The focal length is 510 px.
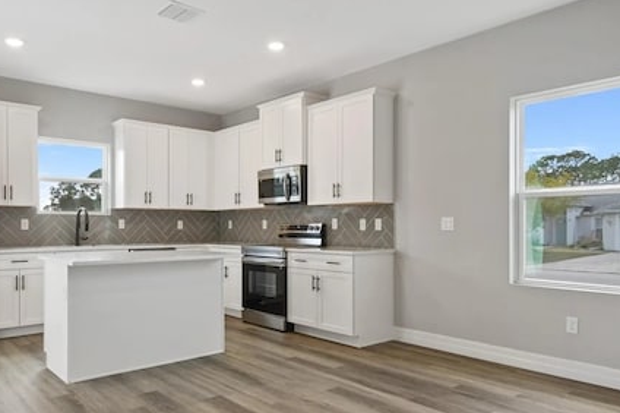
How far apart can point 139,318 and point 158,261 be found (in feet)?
1.56

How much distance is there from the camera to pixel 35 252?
16.5 feet

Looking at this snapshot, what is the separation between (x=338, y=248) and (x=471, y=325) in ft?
5.09

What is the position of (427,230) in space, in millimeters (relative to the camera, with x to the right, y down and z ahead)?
(1085, 228, 4865)

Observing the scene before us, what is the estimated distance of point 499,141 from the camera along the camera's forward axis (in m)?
4.39

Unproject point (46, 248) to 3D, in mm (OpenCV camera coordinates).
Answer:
(-2838, 448, 5185)

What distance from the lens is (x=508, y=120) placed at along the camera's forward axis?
171 inches

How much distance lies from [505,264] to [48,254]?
446cm

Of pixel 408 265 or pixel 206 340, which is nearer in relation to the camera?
pixel 206 340

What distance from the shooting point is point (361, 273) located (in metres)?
4.81

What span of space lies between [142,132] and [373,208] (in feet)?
10.1

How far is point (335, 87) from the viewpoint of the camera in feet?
18.8

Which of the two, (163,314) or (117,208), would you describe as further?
(117,208)

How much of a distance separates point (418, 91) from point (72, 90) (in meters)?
4.02

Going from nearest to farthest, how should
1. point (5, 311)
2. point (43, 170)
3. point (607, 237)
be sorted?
1. point (607, 237)
2. point (5, 311)
3. point (43, 170)

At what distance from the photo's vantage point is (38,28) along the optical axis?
4.02 meters

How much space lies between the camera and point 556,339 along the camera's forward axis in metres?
3.99

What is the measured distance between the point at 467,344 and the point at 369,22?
2.85m

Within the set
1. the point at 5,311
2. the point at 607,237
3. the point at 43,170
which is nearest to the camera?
the point at 607,237

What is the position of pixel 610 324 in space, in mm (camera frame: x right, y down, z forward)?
(2075, 822, 3736)

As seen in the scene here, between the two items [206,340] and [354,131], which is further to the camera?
[354,131]

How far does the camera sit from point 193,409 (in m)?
3.06

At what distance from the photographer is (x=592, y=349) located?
3807mm
